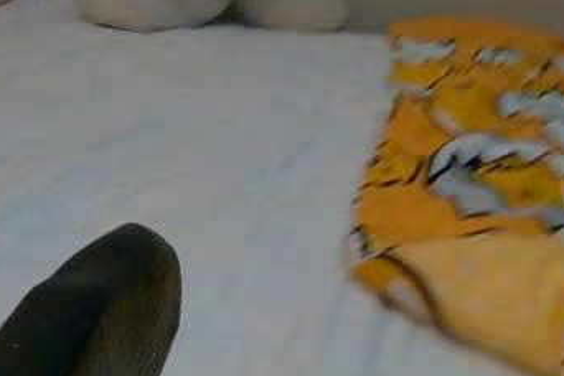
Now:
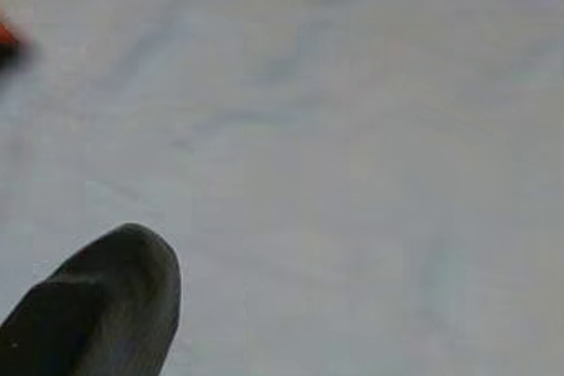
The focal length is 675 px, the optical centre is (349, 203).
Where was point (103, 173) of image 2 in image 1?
out of view
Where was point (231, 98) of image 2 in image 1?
out of view
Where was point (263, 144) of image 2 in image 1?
out of view
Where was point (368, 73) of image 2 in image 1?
[111, 197]
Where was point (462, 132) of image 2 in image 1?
[201, 230]
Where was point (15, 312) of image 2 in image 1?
on the gripper
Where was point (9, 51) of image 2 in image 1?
out of view
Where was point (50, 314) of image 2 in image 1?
on the gripper
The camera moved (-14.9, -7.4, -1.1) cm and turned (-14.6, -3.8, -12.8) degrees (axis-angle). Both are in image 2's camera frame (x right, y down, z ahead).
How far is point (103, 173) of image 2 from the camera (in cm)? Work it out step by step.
In image 1: out of view, so can't triangulate
Depth ≈ 38.2 cm
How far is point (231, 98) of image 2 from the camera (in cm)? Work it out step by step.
In image 1: out of view, so can't triangulate
Depth ≈ 46.6 cm
